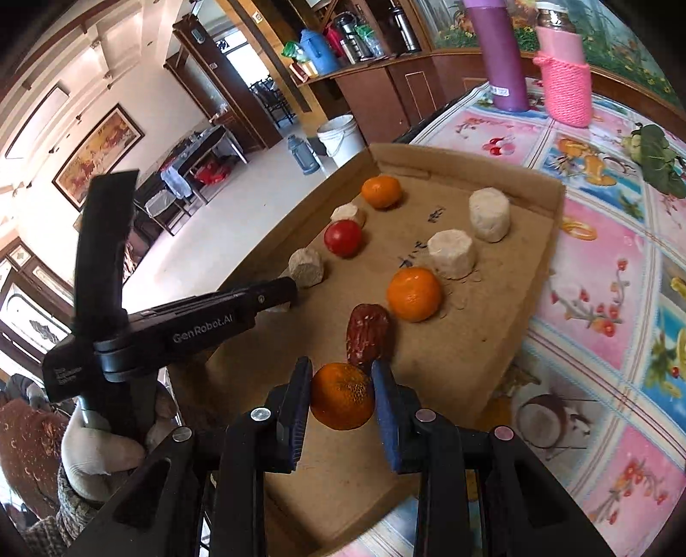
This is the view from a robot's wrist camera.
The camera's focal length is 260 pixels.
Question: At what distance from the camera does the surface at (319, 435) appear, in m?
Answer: Roughly 0.149 m from the viewpoint.

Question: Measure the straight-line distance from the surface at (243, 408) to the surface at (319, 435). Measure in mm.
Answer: About 72 mm apart.

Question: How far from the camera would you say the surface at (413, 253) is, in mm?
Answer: The depth is 192 mm.

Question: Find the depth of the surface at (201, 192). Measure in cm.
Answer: It's roughly 349.0 cm from the lens.

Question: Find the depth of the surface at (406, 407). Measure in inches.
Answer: The camera is 3.3 in from the surface at (406, 407).

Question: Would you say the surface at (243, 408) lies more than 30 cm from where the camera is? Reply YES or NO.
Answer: NO

